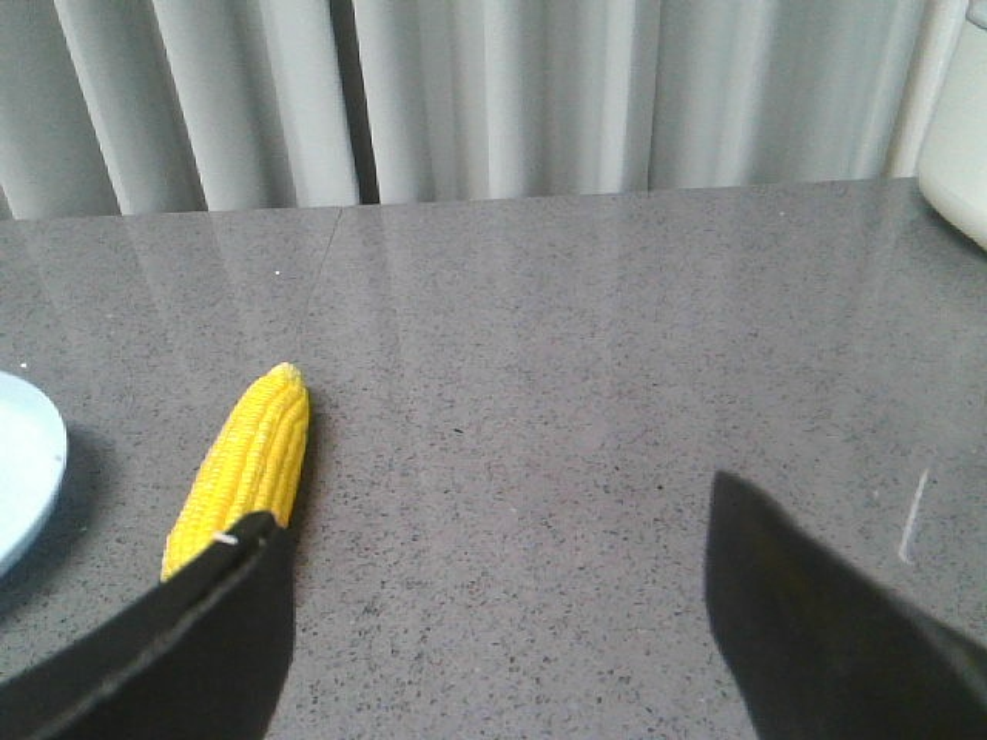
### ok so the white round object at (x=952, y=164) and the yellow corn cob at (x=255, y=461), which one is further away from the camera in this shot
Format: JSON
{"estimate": "white round object"}

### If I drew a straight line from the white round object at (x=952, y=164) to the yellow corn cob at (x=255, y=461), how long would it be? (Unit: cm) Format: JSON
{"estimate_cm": 58.8}

